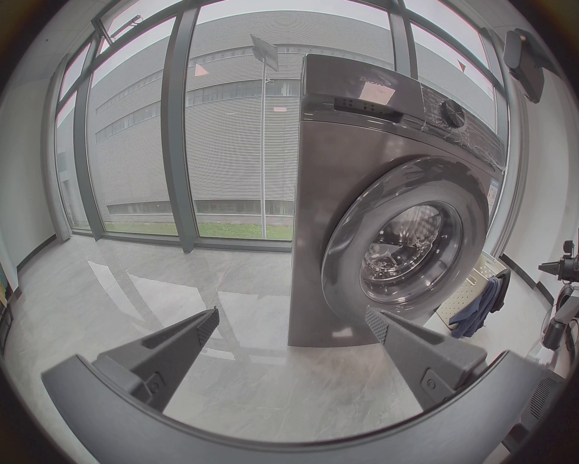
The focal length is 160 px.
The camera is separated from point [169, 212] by forty-two inches.
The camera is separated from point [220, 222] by forty-four inches.
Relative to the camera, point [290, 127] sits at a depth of thirty-three inches.
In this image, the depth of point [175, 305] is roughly twenty-six inches.
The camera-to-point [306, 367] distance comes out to eighteen inches.
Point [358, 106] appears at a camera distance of eight inches.
